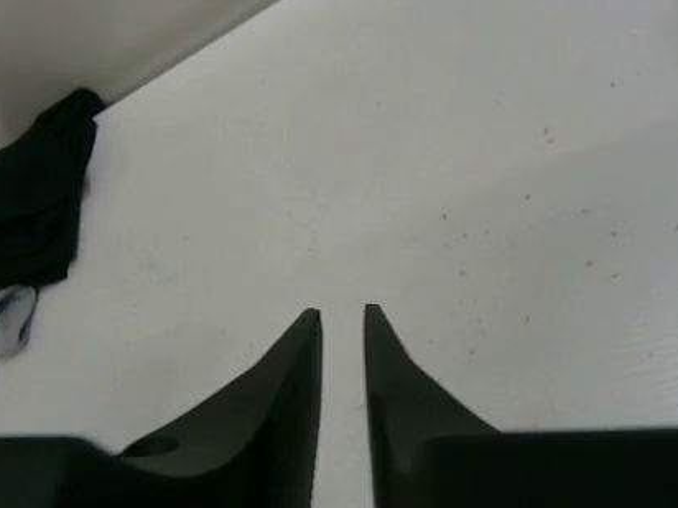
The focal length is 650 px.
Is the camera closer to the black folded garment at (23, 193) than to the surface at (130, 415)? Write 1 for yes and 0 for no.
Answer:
0
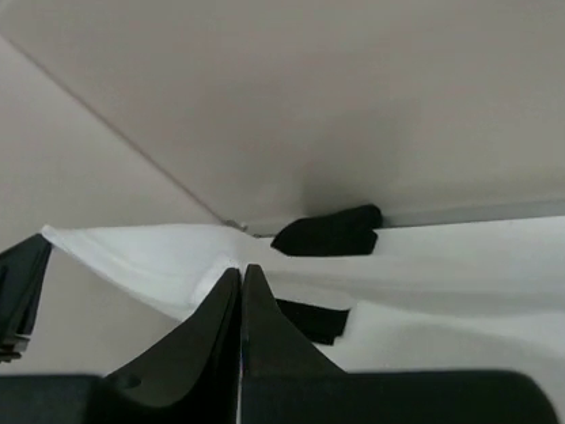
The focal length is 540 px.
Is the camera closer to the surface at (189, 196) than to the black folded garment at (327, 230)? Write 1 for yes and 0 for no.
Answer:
0
